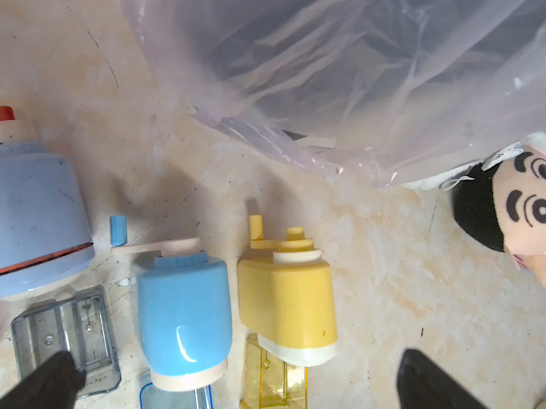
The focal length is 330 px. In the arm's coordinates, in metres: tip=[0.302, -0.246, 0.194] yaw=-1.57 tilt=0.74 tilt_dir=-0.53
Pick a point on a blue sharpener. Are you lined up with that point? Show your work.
Blue sharpener: pixel (183, 317)
Where the gripper would land, going straight down: (156, 301)
Gap right in the picture ≈ 0.015 m
Gap up in the picture ≈ -0.008 m
Picture right, in the arm's axes = (cos(yaw), sin(yaw)) = (cos(-1.57), sin(-1.57)) = (0.001, -1.000)
Picture up, in the arm's axes = (-sin(yaw), cos(yaw)) = (1.000, 0.001)
Move = gap right × picture right + gap up × picture up = 0.015 × (0.001, -1.000) + (-0.008) × (1.000, 0.001) = (-0.008, -0.015) m
Goal = tip + move = (0.302, -0.246) + (-0.008, -0.015) = (0.294, -0.261) m
Distance to move = √((-0.008)² + (-0.015)²) = 0.017 m
Lined up (within 0.02 m)? 0.017 < 0.02, so yes
